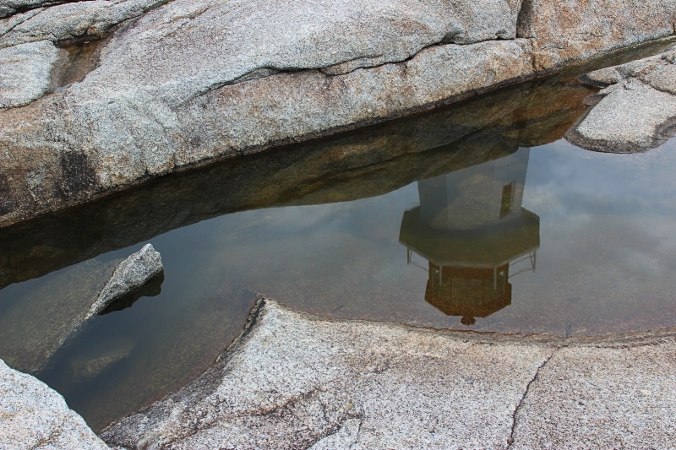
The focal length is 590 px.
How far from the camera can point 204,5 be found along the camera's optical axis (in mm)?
6438

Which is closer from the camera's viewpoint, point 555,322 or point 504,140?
point 555,322

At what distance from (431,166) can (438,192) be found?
1.78 ft

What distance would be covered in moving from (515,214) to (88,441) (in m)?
3.39

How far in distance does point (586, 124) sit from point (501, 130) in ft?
2.65

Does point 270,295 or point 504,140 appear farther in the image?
point 504,140

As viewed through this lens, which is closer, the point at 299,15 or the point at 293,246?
the point at 293,246

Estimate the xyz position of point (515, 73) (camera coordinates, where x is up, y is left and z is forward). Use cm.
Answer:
(178, -209, 688)

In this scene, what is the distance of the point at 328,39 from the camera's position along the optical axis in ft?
19.2

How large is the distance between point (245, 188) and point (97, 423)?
267cm

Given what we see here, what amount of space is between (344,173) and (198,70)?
5.54ft

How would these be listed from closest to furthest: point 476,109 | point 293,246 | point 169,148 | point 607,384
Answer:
point 607,384, point 293,246, point 169,148, point 476,109

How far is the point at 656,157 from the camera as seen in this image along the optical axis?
5.20 m

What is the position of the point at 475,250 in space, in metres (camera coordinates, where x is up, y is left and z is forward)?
(-0.18, -1.00, 4.27)

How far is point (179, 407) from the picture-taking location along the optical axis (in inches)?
114

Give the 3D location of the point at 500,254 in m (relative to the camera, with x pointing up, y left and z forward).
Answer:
(-0.21, -1.17, 4.22)

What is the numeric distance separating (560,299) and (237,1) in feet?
15.5

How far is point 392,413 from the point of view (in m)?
2.72

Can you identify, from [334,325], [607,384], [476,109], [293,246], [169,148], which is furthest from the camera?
[476,109]

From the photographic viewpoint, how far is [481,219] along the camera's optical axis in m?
4.61

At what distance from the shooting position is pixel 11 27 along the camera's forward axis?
21.1 ft

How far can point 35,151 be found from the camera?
4.93 metres

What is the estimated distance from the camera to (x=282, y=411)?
2809mm
